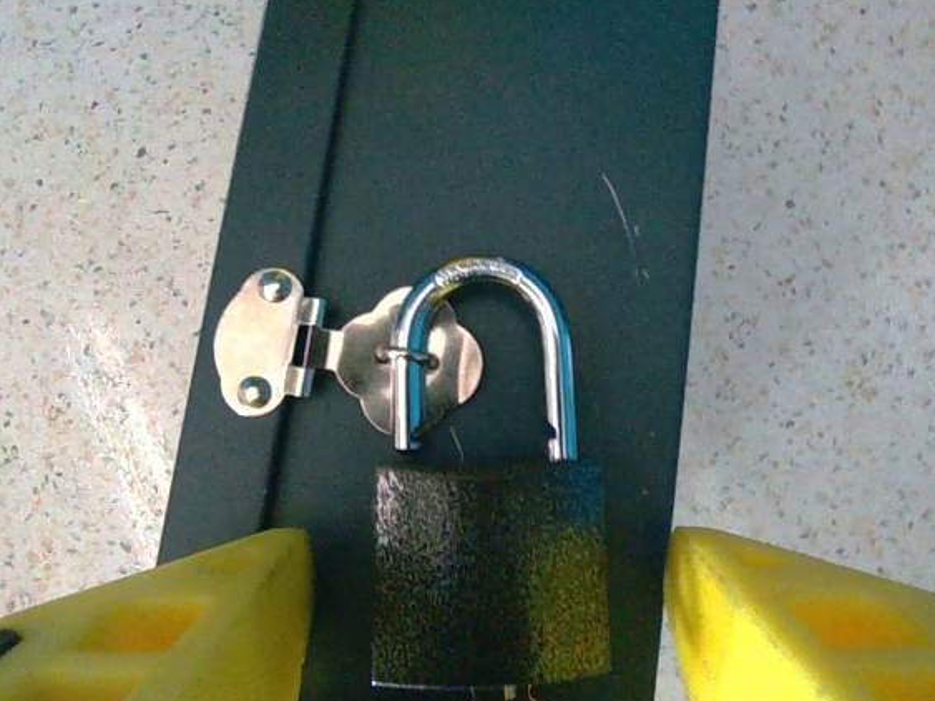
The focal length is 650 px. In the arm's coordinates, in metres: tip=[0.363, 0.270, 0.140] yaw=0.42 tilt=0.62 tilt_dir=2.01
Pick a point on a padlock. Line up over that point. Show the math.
Padlock: pixel (494, 595)
Going straight down, the gripper lands at: (488, 560)
Gap right in the image ≈ 0.001 m
Gap up in the image ≈ -0.004 m
Image right, in the arm's axes = (cos(yaw), sin(yaw)) = (cos(0.42), sin(0.42)) = (0.913, 0.408)
Image up, in the arm's axes = (-sin(yaw), cos(yaw)) = (-0.408, 0.913)
Move = gap right × image right + gap up × image up = 0.001 × (0.913, 0.408) + (-0.004) × (-0.408, 0.913) = (0.003, -0.003) m
Goal = tip + move = (0.363, 0.270) + (0.003, -0.003) = (0.366, 0.267) m
Distance to move = √(0.003² + (-0.003)²) = 0.004 m
Lined up before the move (within 0.02 m)? 0.004 < 0.02, so yes
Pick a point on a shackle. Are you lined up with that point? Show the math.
Shackle: pixel (407, 354)
Going straight down, the gripper lands at: (488, 560)
Gap right in the image ≈ -0.012 m
Gap up in the image ≈ 0.029 m
Image right, in the arm's axes = (cos(yaw), sin(yaw)) = (cos(0.42), sin(0.42)) = (0.913, 0.408)
Image up, in the arm's axes = (-sin(yaw), cos(yaw)) = (-0.408, 0.913)
Move = gap right × image right + gap up × image up = -0.012 × (0.913, 0.408) + 0.029 × (-0.408, 0.913) = (-0.023, 0.022) m
Goal = tip + move = (0.363, 0.270) + (-0.023, 0.022) = (0.340, 0.292) m
Distance to move = √((-0.023)² + 0.022²) = 0.032 m
Lined up (within 0.02 m)? 0.032 ≥ 0.02, so no
